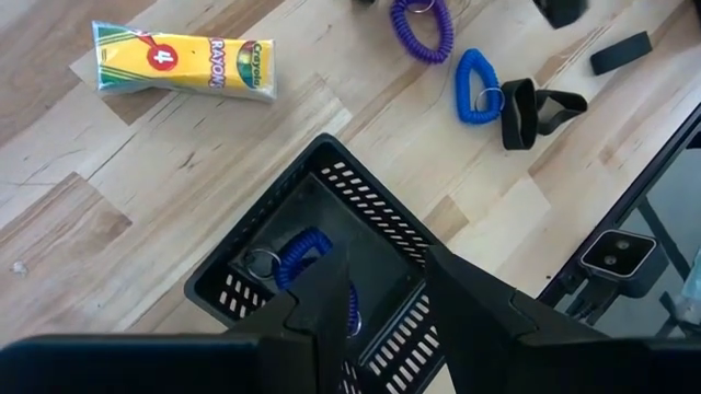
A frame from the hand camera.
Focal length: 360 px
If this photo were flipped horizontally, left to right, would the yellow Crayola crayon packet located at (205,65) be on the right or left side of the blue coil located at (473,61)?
right

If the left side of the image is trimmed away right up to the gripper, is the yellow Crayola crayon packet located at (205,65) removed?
yes

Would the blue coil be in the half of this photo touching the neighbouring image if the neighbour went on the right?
yes

